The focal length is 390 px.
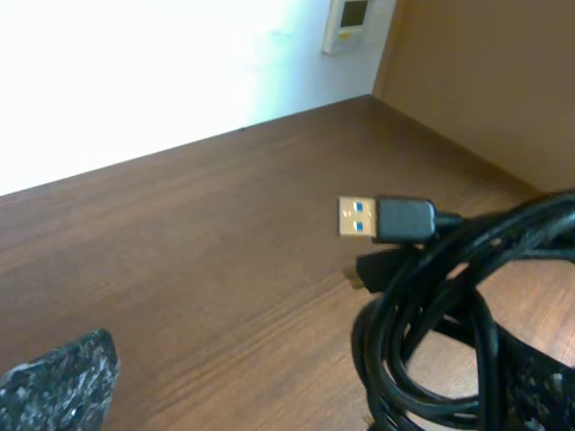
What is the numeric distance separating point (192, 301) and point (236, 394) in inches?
5.19

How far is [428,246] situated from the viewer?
0.127 m

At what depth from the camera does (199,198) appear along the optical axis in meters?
0.645

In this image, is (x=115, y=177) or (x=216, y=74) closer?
(x=115, y=177)

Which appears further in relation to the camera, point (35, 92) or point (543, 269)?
point (543, 269)

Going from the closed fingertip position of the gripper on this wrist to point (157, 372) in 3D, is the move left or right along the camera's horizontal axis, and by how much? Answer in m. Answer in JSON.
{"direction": "left", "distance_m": 0.143}

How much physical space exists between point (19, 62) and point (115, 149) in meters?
0.185

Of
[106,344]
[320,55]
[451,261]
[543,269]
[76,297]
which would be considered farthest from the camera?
[320,55]

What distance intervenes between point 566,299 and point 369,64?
709 millimetres

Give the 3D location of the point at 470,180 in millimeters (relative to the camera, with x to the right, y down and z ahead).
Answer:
(395, -76, 816)

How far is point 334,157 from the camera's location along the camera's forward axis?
2.625ft

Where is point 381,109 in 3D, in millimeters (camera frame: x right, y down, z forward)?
(249, -279, 1012)

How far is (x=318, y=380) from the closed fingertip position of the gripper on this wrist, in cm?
37.7

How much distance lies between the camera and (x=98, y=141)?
0.639 metres

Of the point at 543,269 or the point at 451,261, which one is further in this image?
the point at 543,269

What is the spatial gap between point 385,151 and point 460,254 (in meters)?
0.762

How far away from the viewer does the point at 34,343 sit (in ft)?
1.409

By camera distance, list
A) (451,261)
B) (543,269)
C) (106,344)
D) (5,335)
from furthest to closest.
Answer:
(543,269) > (5,335) > (451,261) > (106,344)

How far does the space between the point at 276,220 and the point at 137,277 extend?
8.74 inches

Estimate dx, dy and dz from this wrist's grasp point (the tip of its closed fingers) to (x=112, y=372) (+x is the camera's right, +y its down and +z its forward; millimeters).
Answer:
(-47, 4, 2)

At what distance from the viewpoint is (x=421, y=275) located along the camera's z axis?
12.7 centimetres

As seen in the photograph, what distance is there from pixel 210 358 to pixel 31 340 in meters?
0.190

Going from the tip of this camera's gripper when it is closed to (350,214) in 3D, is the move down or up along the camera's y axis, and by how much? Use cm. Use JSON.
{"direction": "up", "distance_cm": 3.4}

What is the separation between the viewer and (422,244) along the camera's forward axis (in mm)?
129

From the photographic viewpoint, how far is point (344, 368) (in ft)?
1.488

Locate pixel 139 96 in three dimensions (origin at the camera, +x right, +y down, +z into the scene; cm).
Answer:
(-23.6, -19.1, 63.8)

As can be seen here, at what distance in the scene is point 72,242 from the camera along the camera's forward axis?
1.767 ft
